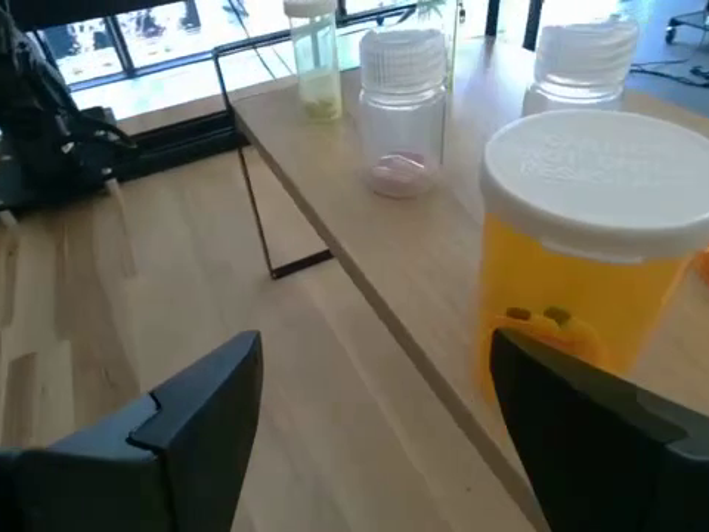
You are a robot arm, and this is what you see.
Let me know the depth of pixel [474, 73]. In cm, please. approx. 30.9 cm
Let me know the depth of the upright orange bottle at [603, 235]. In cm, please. approx. 8.3 cm
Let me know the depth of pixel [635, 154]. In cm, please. approx. 9.7 cm
